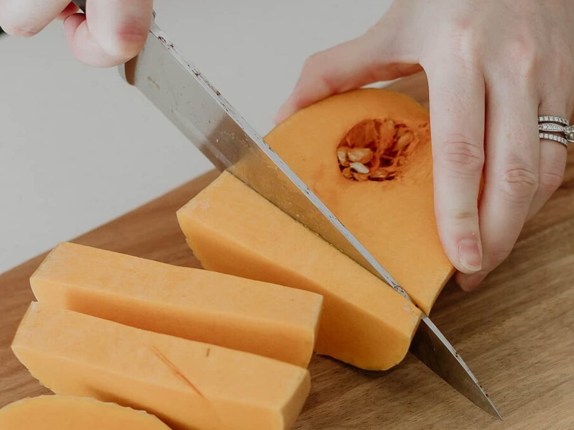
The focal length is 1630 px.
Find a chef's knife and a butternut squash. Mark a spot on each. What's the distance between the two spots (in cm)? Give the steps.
Chef's knife: pixel (272, 180), depth ≈ 58.0 cm
Butternut squash: pixel (166, 379), depth ≈ 54.5 cm
Difference across the image ≈ 7.8 cm
Depth difference = 58.0 - 54.5 = 3.5 cm
Straight-line distance = √(difference across the image² + depth difference²) = √(7.8² + 3.5²) = 8.5 cm
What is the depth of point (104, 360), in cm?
54.9
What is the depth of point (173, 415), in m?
0.56
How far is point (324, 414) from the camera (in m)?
0.59
